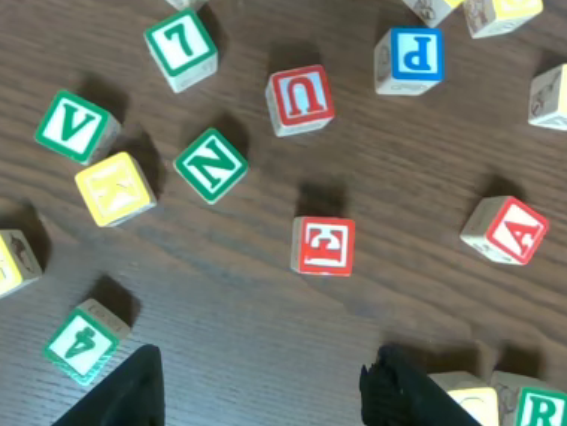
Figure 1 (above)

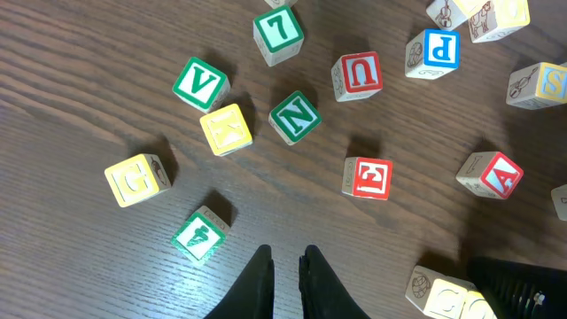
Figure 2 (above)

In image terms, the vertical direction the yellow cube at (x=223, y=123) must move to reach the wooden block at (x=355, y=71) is up.
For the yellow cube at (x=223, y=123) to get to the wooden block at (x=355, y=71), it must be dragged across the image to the right.
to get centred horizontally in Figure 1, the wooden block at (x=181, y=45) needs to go right.
